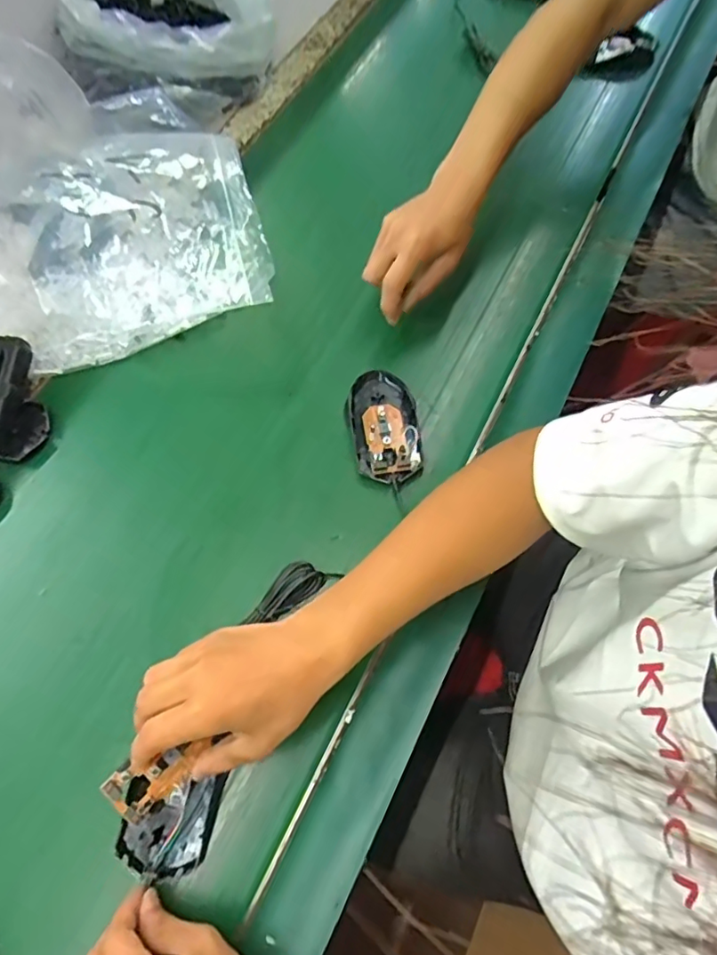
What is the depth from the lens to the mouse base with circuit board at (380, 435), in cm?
51.8
